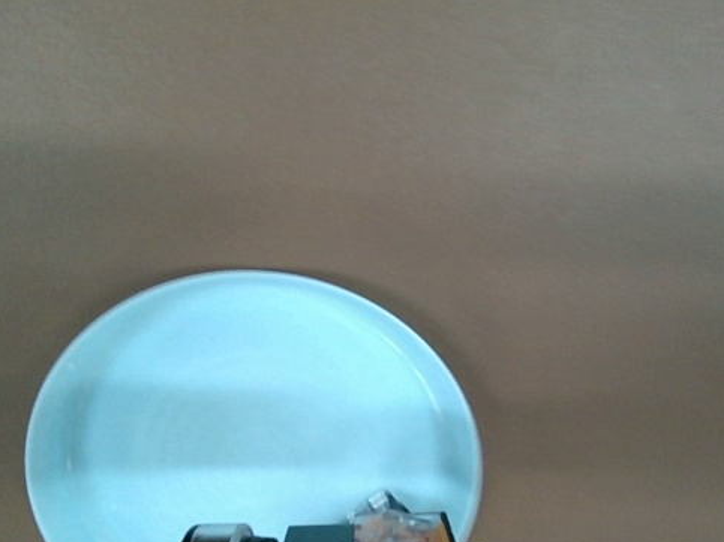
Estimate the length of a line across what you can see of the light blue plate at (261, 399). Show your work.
Actual span ≈ 17.0 cm
Edge pixels: (27, 470), (454, 382)
Span in the image = sqrt((454 - 27)^2 + (470 - 382)^2) = 436 px
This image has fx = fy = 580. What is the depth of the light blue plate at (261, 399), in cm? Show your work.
Depth = focal length * actual span / span in the image = 580 * 17.0 / 436 = 22.6 cm
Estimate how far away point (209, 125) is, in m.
0.204
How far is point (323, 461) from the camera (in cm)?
25.1
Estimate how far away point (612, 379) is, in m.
0.250
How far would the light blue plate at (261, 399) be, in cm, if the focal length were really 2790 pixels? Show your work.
Depth = focal length * actual span / span in the image = 2790 * 17.0 / 436 = 108.8 cm
